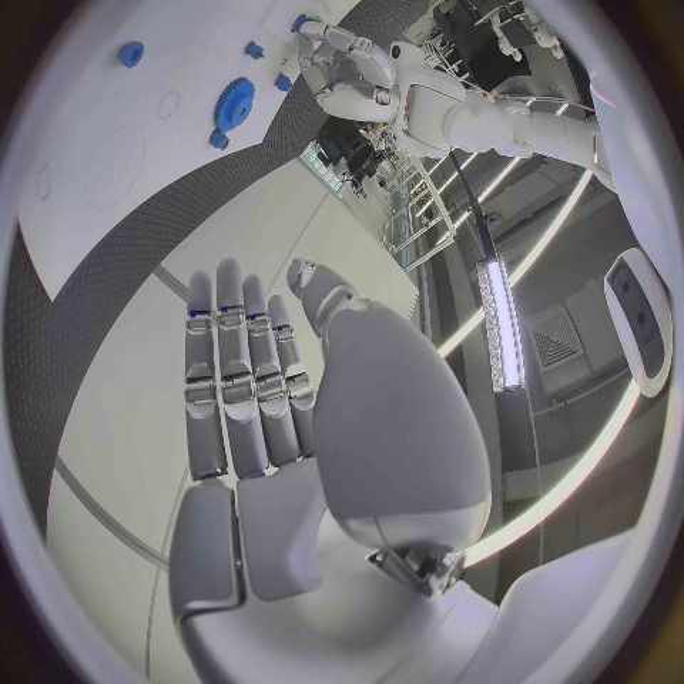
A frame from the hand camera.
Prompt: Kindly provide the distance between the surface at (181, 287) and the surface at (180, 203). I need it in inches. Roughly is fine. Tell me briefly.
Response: Taking depth into account, the surface at (181, 287) and the surface at (180, 203) are 43 inches apart.

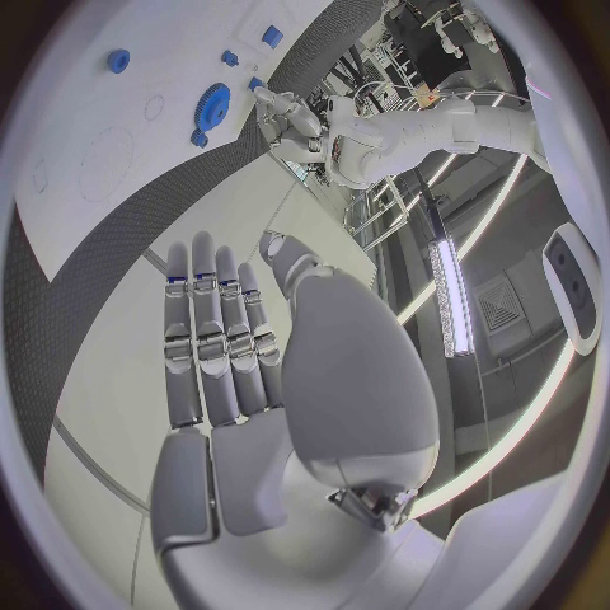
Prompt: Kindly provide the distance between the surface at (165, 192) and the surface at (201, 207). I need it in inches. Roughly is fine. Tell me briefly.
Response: Taking depth into account, the surface at (165, 192) and the surface at (201, 207) are 45 inches apart.

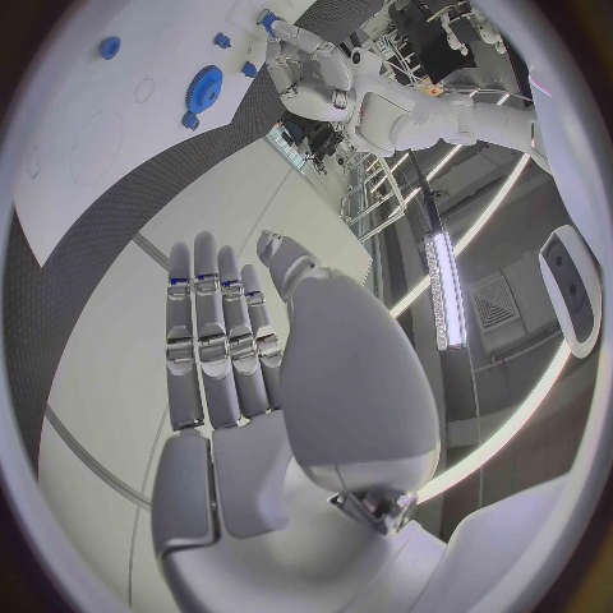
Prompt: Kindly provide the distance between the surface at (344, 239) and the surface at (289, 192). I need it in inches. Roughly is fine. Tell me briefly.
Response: Taking depth into account, the surface at (344, 239) and the surface at (289, 192) are 25 inches apart.

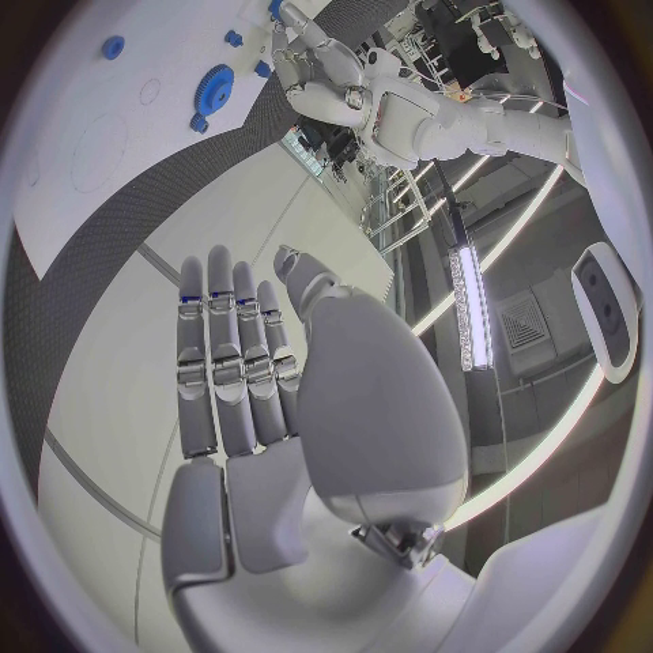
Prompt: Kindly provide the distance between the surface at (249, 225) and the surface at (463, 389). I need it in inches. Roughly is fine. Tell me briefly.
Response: Taking depth into account, the surface at (249, 225) and the surface at (463, 389) are 111 inches apart.

